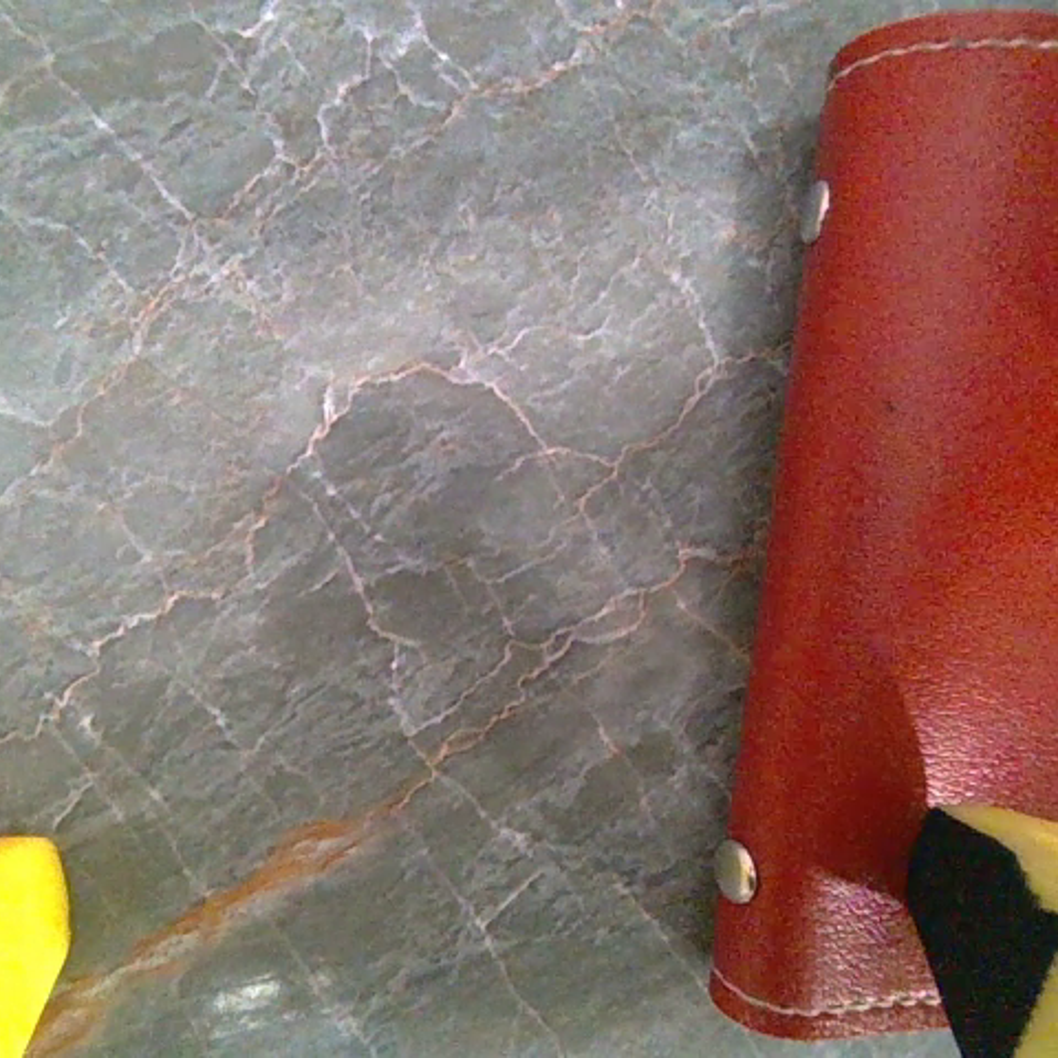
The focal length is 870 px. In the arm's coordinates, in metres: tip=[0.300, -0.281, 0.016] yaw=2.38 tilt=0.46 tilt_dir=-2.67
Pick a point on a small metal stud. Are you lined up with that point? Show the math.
Small metal stud: at (737, 876)
Going straight down, the gripper lands at: (477, 830)
Offset right in the image ≈ 0.028 m
Offset up in the image ≈ -0.004 m
Image right, in the arm's axes = (cos(yaw), sin(yaw)) = (cos(2.38), sin(2.38)) = (-0.724, 0.690)
Image up, in the arm's axes = (-sin(yaw), cos(yaw)) = (-0.690, -0.724)
Move = offset right × image right + offset up × image up = 0.028 × (-0.724, 0.690) + (-0.004) × (-0.690, -0.724) = (-0.018, 0.022) m
New position = tip + move = (0.300, -0.281) + (-0.018, 0.022) = (0.282, -0.259) m
Length of the move = √((-0.018)² + 0.022²) = 0.028 m
Lined up (within 0.02 m)? 0.028 ≥ 0.02, so no
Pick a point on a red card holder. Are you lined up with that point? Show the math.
Red card holder: at (973, 638)
Going straight down, the gripper lands at: (477, 830)
Offset right in the image ≈ 0.050 m
Offset up in the image ≈ 0.023 m
Image right, in the arm's axes = (cos(yaw), sin(yaw)) = (cos(2.38), sin(2.38)) = (-0.724, 0.690)
Image up, in the arm's axes = (-sin(yaw), cos(yaw)) = (-0.690, -0.724)
Move = offset right × image right + offset up × image up = 0.050 × (-0.724, 0.690) + 0.023 × (-0.690, -0.724) = (-0.052, 0.018) m
New position = tip + move = (0.300, -0.281) + (-0.052, 0.018) = (0.248, -0.263) m
Length of the move = √((-0.052)² + 0.018²) = 0.055 m
Lined up (within 0.02 m)? 0.055 ≥ 0.02, so no
